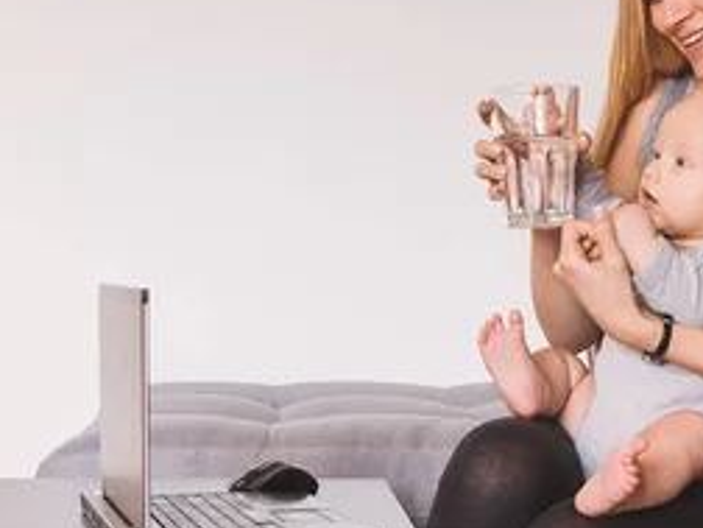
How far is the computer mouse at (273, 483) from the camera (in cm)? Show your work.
Edges: (233, 480), (317, 492)
Real size ≈ 8.6 cm
Apparent size = √((317 - 233)² + (492 - 480)²) = 85 px
Focal length ≈ 1790 px
Depth = focal length · real size / apparent size = 1790 · 8.6 / 85 = 181.1 cm
